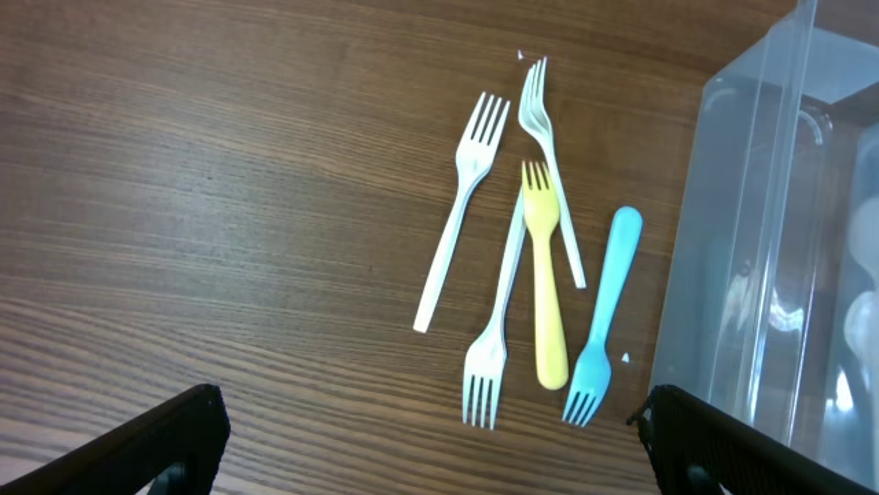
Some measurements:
Input: How far to the side of the end effector does the white fork near (477, 149) lie? No need to be exact. Answer in a sentence.
Output: It comes to 27 millimetres to the right.
Input: How far apart are the jaw tips and the yellow fork near (539, 191)? No need to be exact. Tell me briefly.
Output: Close to 243 millimetres.
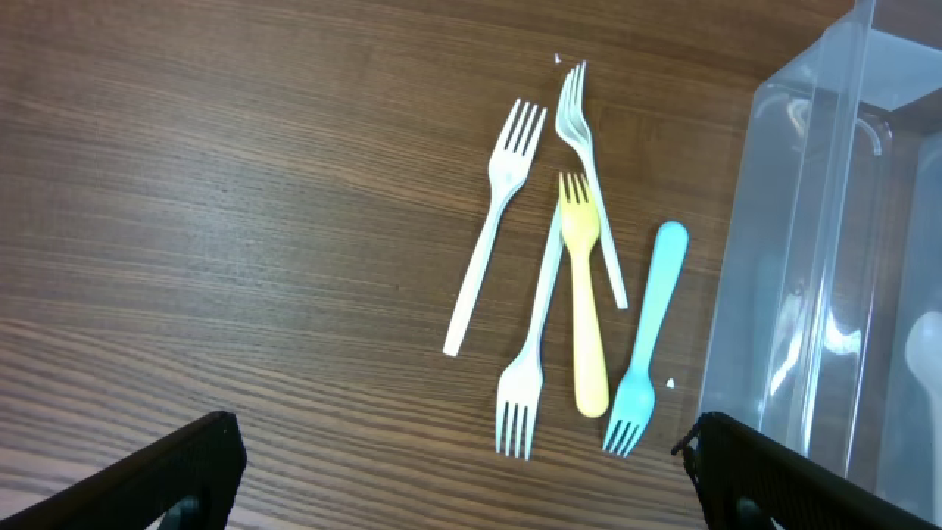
Input: How far to the side of the end effector does the yellow fork near (577, 205) lie? No need to be exact. Answer in a sentence.
Output: It comes to 70 millimetres to the right.
Input: How far apart are the jaw tips and the white fork near (511, 159)? No need to be exact. Tell me briefly.
Output: Close to 247 millimetres.
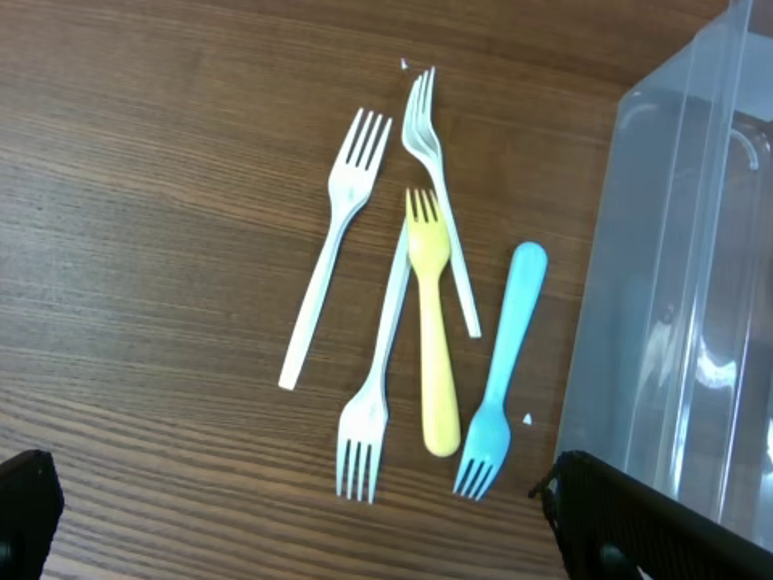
Input: How far to the side of the end effector does the yellow fork near (429, 232) lie? No need to be exact. Answer in a sentence.
Output: It comes to 72 millimetres to the right.
Input: How far apart are the jaw tips and the white fork near (353, 174)? No need to be exact. Tell me briefly.
Output: Close to 246 millimetres.
